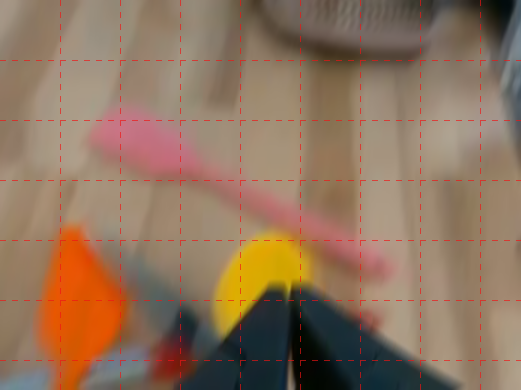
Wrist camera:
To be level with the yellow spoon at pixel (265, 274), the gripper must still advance 4.8 inches.
